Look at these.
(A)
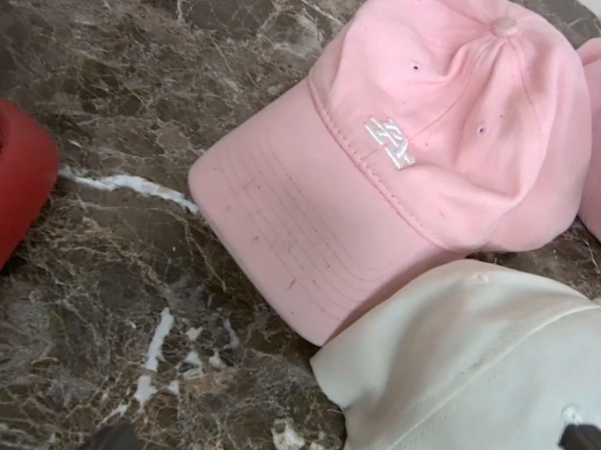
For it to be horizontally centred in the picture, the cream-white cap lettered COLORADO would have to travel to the left.
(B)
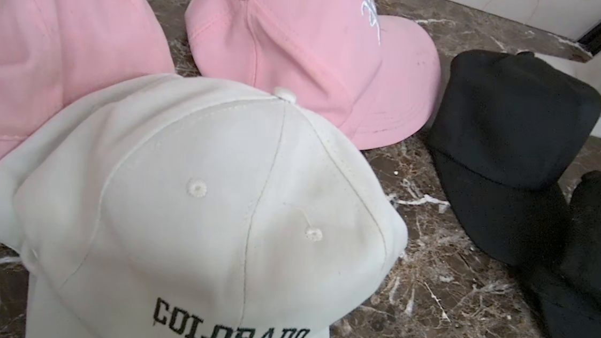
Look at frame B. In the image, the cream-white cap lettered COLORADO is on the left.
